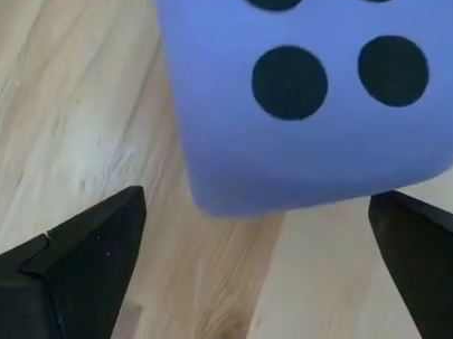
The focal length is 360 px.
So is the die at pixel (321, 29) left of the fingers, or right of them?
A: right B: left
A: right

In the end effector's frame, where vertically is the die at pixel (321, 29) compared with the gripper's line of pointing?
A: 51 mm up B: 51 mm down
A: 51 mm up

